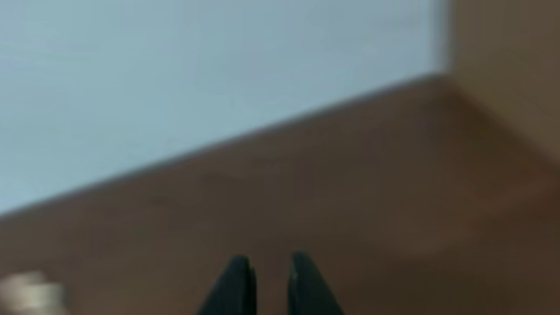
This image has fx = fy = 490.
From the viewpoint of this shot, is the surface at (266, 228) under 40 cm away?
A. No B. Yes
A. No

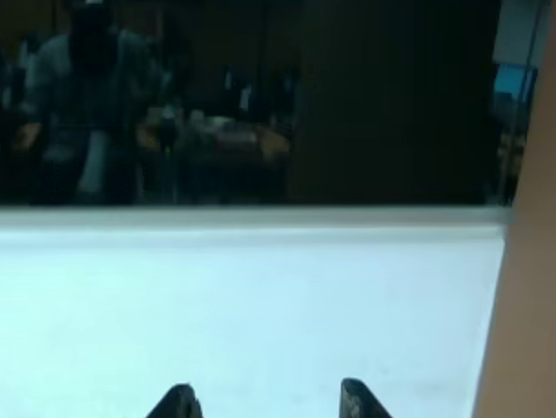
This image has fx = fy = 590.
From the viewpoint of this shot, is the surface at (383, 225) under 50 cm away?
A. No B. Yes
A. No

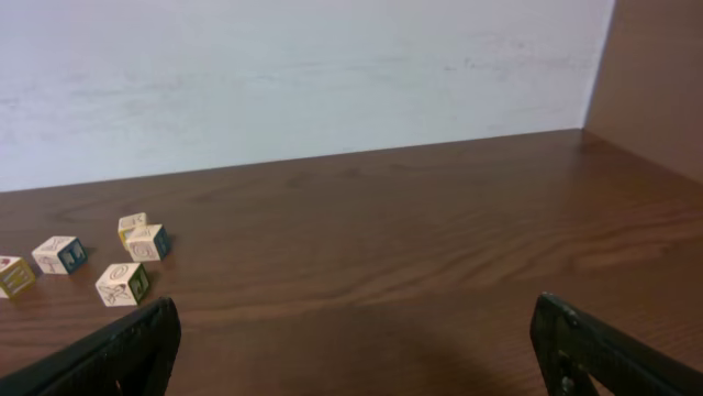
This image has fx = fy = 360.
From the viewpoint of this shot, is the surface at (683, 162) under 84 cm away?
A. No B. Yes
B. Yes

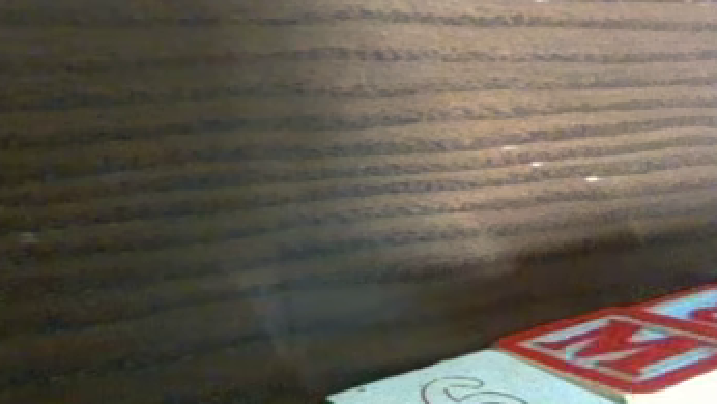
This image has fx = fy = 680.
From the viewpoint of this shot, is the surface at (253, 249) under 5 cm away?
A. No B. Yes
A. No

